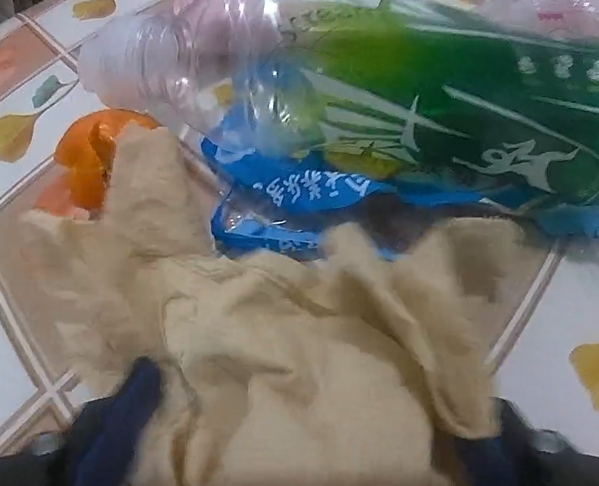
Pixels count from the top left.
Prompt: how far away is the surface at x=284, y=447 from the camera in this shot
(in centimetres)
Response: 8.9 cm

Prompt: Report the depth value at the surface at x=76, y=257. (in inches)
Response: 4.4 in

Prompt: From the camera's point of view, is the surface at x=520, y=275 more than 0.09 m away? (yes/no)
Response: Yes

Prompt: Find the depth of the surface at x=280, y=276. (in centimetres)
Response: 11.3 cm

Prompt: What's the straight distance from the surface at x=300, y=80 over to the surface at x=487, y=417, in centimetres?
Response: 10.2 cm

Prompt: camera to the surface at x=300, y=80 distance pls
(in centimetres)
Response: 11.0 cm

